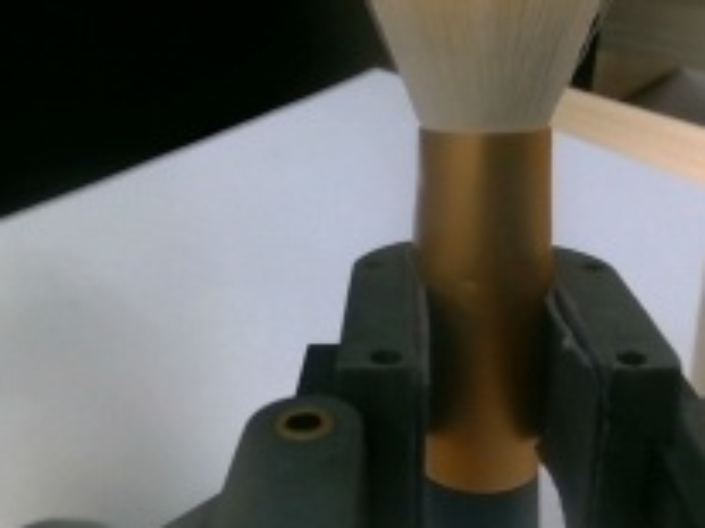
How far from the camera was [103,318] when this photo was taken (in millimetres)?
391

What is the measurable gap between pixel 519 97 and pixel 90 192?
48.5 cm

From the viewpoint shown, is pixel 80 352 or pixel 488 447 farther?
pixel 80 352

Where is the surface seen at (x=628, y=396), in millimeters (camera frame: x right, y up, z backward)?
(27, -13, -70)

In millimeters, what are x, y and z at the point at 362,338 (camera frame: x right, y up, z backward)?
(1, -8, -79)

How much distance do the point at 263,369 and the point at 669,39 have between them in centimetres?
153.0

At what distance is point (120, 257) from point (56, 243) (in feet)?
0.179

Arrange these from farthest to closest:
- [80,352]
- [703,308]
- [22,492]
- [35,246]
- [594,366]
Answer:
[35,246]
[80,352]
[22,492]
[703,308]
[594,366]

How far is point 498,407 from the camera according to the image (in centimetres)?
8.9

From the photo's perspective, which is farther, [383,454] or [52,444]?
[52,444]

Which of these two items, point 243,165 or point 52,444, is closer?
point 52,444

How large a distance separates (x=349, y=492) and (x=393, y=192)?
393mm

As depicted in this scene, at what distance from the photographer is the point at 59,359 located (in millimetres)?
369

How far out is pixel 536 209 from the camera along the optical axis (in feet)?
0.275

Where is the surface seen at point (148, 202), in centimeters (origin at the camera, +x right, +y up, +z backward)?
(-13.2, 4.0, -49.3)

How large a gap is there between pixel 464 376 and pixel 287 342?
0.264 metres

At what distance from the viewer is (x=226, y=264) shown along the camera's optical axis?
414mm

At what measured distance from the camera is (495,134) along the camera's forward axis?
0.260ft

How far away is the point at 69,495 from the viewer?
29.5cm

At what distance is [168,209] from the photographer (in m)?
0.479

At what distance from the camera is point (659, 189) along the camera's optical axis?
40.1cm

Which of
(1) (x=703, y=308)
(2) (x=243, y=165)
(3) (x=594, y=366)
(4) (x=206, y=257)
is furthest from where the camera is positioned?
(2) (x=243, y=165)

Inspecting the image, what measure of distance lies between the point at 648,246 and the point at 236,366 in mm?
208
